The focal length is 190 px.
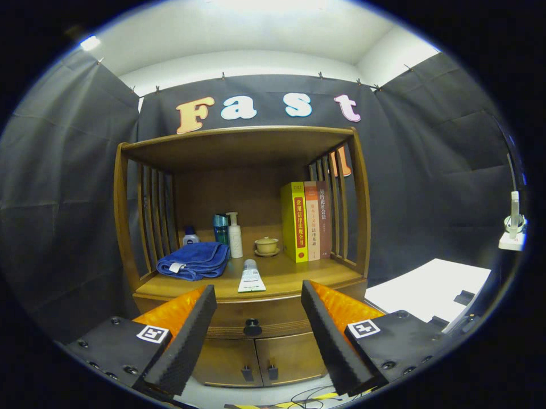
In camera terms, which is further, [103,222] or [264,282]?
[103,222]

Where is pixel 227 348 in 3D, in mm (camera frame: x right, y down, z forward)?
(-99, 396, 302)

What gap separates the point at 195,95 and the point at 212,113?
0.833ft

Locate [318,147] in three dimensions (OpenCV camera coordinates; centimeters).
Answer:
(13.8, -19.6, 52.9)

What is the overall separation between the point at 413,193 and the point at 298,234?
1.122 meters

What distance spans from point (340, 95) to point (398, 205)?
100.5 centimetres

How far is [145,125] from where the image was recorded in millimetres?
887

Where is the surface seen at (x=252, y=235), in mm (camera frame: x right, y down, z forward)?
(-79, 136, 703)

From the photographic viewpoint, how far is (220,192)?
2.291 ft

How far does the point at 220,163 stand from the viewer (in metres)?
0.609

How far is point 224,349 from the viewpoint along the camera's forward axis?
0.986 feet

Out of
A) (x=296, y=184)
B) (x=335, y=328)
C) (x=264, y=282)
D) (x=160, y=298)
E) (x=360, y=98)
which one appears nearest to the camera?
(x=335, y=328)

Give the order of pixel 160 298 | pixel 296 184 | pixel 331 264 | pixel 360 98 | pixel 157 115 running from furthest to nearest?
pixel 360 98 → pixel 157 115 → pixel 296 184 → pixel 331 264 → pixel 160 298

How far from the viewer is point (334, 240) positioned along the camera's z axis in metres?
0.562

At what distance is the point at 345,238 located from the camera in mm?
485

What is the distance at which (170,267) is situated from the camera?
1.325 ft

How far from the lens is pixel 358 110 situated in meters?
1.104

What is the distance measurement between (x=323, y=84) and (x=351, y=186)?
0.904 metres

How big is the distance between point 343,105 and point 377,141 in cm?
37.8

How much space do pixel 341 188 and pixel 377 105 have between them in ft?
4.194

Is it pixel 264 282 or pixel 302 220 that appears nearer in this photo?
pixel 264 282

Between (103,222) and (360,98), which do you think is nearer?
(103,222)

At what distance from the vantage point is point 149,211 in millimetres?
463
